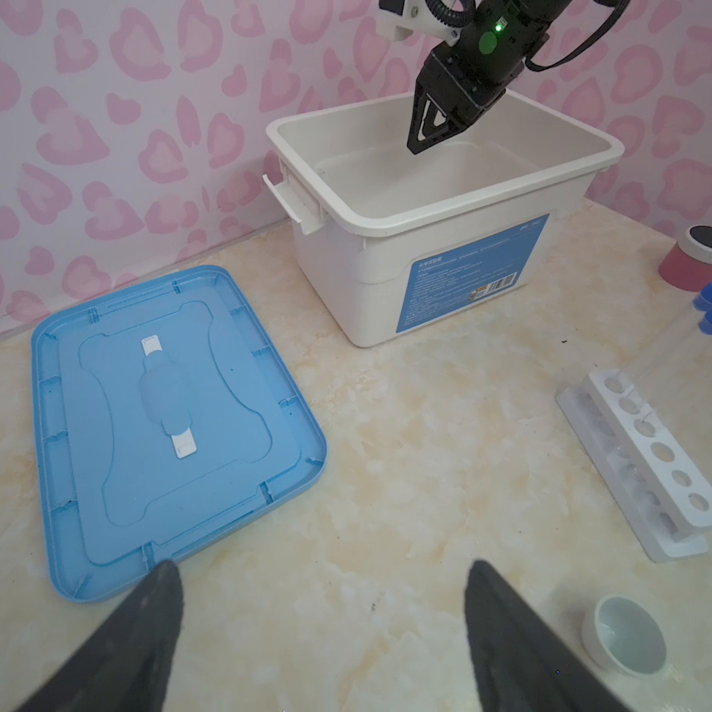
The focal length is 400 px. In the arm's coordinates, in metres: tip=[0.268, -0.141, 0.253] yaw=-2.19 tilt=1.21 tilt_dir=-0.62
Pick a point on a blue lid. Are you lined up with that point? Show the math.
Blue lid: pixel (177, 434)
Spot straight below the gripper: (317, 693)
Gap right in the picture: about -0.138 m
Gap up in the picture: about 0.192 m
Picture right, in the arm's axes = (cos(yaw), sin(yaw)) = (cos(-2.19), sin(-2.19)) = (-0.580, -0.814)
Picture up, in the arm's axes = (-sin(yaw), cos(yaw)) = (0.814, -0.580)
Move = gap right * picture right + gap up * picture up = -0.138 * (-0.580, -0.814) + 0.192 * (0.814, -0.580) = (0.236, 0.001) m
Goal = tip + move = (0.268, -0.141) + (0.236, 0.001) = (0.504, -0.140) m
Distance to move = sqrt(0.236^2 + 0.001^2) = 0.236 m
Lined up (within 0.02 m)? 0.236 >= 0.02, so no
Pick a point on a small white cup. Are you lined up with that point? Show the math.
Small white cup: pixel (625, 641)
Spot straight below the gripper: (317, 693)
Gap right in the picture: about 0.217 m
Gap up in the picture: about 0.022 m
Picture right, in the arm's axes = (cos(yaw), sin(yaw)) = (cos(-2.19), sin(-2.19)) = (-0.580, -0.814)
Picture up, in the arm's axes = (-sin(yaw), cos(yaw)) = (0.814, -0.580)
Move = gap right * picture right + gap up * picture up = 0.217 * (-0.580, -0.814) + 0.022 * (0.814, -0.580) = (-0.108, -0.189) m
Goal = tip + move = (0.268, -0.141) + (-0.108, -0.189) = (0.160, -0.330) m
Distance to move = sqrt((-0.108)^2 + (-0.189)^2) = 0.218 m
Lined up (within 0.02 m)? 0.218 >= 0.02, so no
